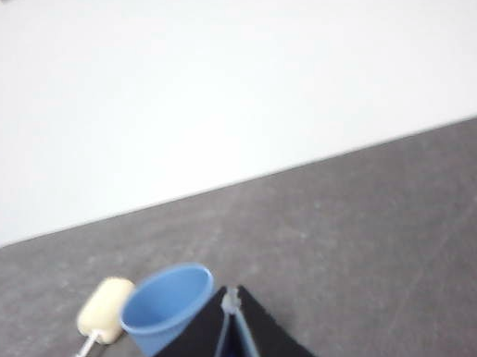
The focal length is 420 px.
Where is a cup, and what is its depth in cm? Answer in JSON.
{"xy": [166, 305], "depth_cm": 38.0}
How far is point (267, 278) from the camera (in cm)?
50.3
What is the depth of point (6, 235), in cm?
101.8
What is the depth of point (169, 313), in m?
0.38
